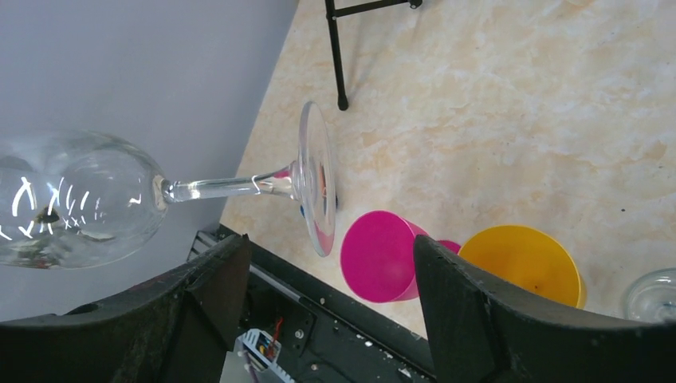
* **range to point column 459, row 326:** 9.4 centimetres.
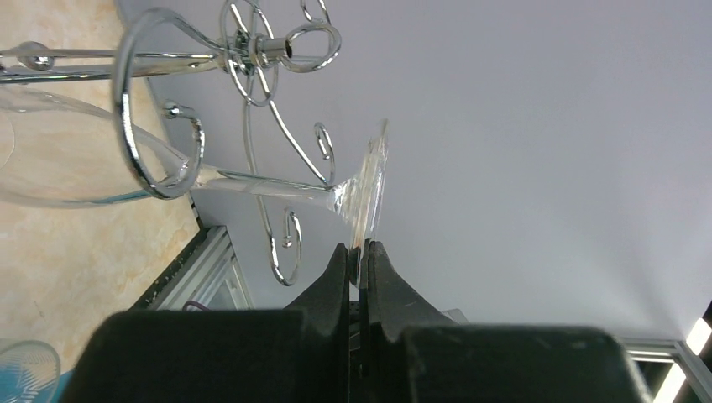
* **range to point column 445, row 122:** 57.0 centimetres.
